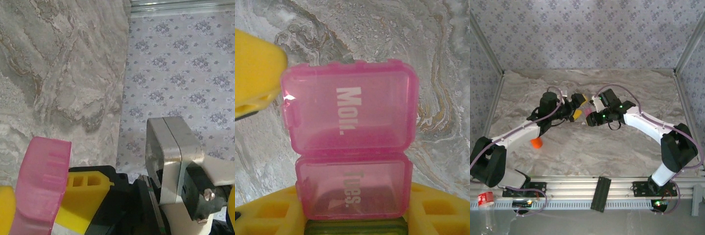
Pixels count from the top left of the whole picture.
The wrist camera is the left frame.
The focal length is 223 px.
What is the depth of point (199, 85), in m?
0.70
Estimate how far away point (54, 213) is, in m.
0.11
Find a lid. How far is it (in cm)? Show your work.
Position in the image: (42, 194)
Opposite edges: (16, 188), (62, 197)
Apparent size = sqrt((62 - 16)^2 + (197 - 188)^2) = 47 px
Physical size: about 2.1 cm
Distance = focal length * physical size / apparent size = 223 * 2.1 / 47 = 10.0 cm
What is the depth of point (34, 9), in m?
0.31
